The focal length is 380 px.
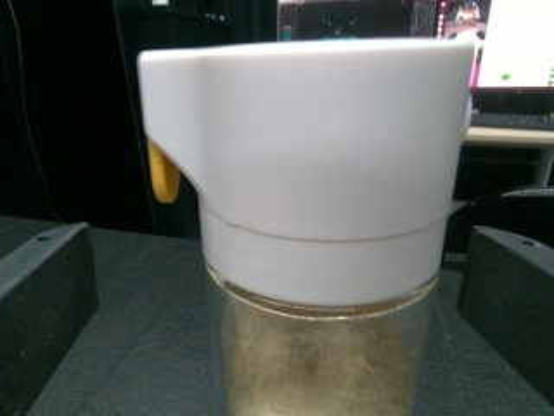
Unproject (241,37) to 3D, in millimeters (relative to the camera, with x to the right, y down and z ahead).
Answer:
(-200, -945, 2070)

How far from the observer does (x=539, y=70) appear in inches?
62.06

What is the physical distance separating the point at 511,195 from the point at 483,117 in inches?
42.38

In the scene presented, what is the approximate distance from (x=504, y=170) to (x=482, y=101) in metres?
0.313

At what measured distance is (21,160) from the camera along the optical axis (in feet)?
3.763

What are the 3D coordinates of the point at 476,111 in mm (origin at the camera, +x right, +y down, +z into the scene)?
(852, -413, 1695)

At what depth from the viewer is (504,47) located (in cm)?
161.5

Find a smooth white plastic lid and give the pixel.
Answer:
(309, 156)

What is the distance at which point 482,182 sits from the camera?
1727 mm

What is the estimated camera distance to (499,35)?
161.4 cm

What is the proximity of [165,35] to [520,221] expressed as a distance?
1278 millimetres

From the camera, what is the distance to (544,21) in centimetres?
153.5

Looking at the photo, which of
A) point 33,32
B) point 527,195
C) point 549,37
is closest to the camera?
point 527,195

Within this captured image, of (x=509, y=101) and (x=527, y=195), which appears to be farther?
(x=509, y=101)

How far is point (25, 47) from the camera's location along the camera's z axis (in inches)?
40.87

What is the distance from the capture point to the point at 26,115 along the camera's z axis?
1.108 metres

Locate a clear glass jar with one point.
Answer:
(321, 356)

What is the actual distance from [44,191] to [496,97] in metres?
1.831

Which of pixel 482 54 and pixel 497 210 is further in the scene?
pixel 482 54
